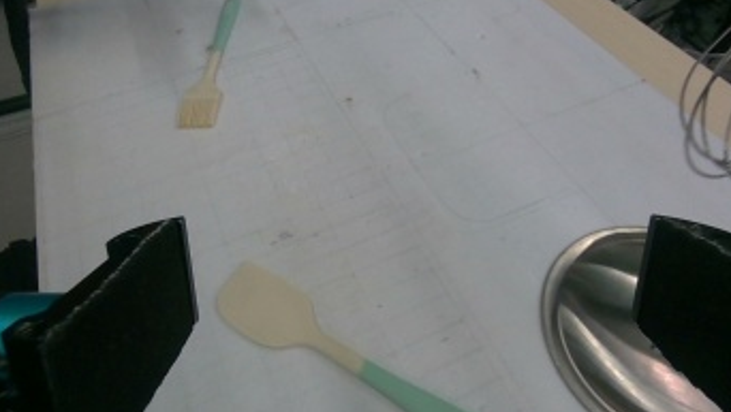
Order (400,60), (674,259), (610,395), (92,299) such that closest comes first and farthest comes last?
1. (92,299)
2. (674,259)
3. (610,395)
4. (400,60)

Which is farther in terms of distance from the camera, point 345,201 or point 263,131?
point 263,131

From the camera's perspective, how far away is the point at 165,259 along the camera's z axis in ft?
0.26

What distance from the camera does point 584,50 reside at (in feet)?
1.44

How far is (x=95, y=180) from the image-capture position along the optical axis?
36.0 cm

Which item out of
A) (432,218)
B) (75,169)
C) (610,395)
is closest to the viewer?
(610,395)

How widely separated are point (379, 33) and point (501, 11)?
0.13 meters

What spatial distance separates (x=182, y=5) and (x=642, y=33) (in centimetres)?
47.7

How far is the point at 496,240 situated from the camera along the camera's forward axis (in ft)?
1.04

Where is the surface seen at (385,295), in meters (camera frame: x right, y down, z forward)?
(0.013, 0.057, 0.295)

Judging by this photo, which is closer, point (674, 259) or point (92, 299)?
point (92, 299)

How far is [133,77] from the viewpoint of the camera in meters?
0.43

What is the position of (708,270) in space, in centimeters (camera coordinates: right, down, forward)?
(5.6, 1.1, 7.6)

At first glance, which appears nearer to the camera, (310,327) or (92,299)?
(92,299)

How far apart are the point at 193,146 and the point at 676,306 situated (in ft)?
1.19

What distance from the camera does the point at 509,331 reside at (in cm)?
27.8

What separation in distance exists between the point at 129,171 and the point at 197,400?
195mm

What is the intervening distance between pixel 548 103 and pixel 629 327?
0.20 metres

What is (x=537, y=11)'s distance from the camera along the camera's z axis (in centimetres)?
47.9

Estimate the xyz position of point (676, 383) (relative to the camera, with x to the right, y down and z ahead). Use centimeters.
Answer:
(17.0, 9.7, 25.2)

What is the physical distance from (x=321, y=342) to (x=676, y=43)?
166.9cm

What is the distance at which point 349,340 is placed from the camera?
0.28 metres

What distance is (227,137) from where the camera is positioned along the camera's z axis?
383 millimetres
